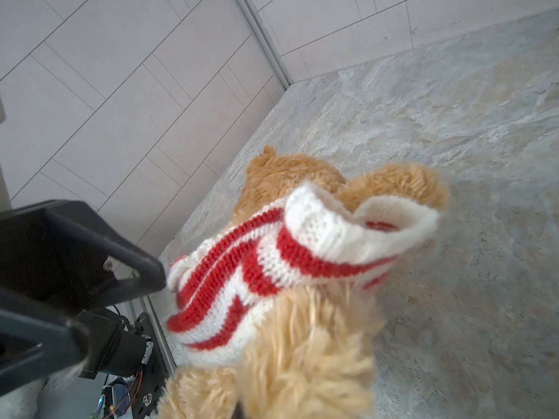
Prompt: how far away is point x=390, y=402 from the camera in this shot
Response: It's 201 mm away.

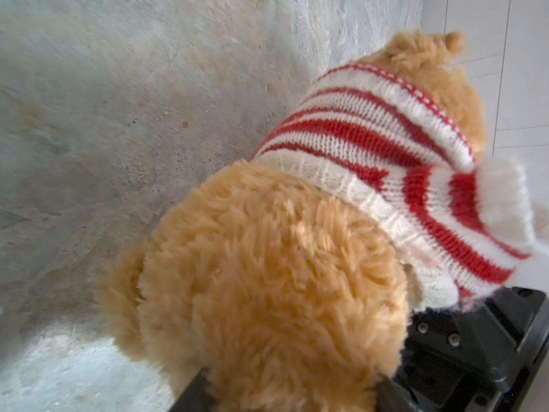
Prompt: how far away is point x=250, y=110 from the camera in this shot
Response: It's 196 mm away.

